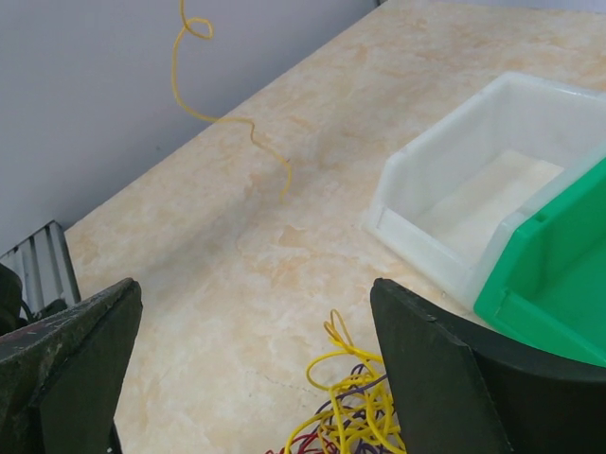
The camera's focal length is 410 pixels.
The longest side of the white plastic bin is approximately 184 mm.
